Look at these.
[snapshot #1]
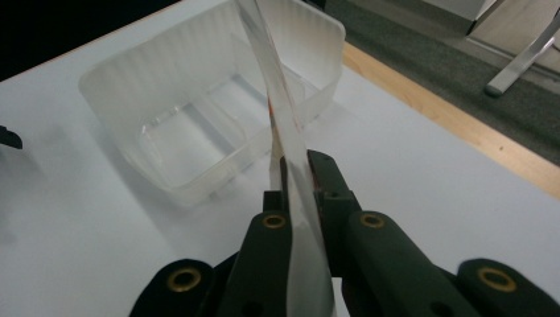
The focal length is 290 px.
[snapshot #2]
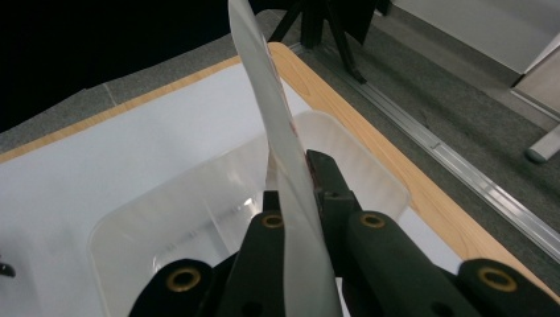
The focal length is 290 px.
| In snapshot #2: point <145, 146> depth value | 372mm |
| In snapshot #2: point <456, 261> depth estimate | 290mm |
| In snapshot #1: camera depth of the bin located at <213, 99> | 360mm |
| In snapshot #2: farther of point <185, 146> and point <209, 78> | point <209, 78> |
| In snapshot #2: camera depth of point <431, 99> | 1270mm |
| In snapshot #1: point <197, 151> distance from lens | 318mm |
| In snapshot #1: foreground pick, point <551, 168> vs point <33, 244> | point <33, 244> |
